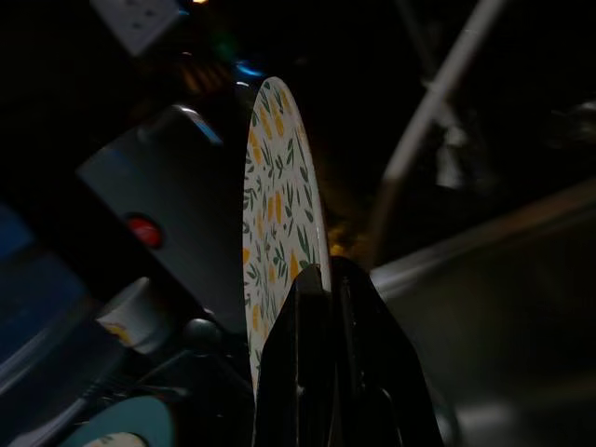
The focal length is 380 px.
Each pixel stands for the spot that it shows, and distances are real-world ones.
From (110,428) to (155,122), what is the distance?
29.0cm

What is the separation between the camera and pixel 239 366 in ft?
1.23

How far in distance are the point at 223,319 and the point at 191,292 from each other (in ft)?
0.15

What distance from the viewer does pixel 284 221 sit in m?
0.17

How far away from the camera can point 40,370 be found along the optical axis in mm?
464

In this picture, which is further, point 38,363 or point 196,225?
point 38,363

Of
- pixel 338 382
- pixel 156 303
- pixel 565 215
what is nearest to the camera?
pixel 338 382

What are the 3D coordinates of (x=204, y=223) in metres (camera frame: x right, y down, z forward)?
(-0.098, 0.009, 0.368)

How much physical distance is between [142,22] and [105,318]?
0.36 m

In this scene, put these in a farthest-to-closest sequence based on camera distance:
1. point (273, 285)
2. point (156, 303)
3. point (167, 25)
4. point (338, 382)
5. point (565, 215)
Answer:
1. point (156, 303)
2. point (167, 25)
3. point (565, 215)
4. point (273, 285)
5. point (338, 382)

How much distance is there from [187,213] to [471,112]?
0.30 metres

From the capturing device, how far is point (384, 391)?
6.4cm

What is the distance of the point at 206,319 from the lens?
43.1 cm

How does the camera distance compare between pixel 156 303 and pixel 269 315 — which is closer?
pixel 269 315

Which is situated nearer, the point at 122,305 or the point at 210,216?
the point at 210,216

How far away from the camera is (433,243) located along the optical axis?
14.69 inches

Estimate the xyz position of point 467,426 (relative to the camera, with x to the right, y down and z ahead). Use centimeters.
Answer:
(17.2, 22.6, 39.5)

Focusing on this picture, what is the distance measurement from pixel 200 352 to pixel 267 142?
1.070 feet

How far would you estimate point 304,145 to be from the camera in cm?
11.2

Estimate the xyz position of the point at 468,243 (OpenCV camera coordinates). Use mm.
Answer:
(156, 29, 358)

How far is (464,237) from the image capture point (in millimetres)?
365

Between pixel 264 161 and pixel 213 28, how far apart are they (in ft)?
0.89

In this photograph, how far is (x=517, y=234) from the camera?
1.117 feet
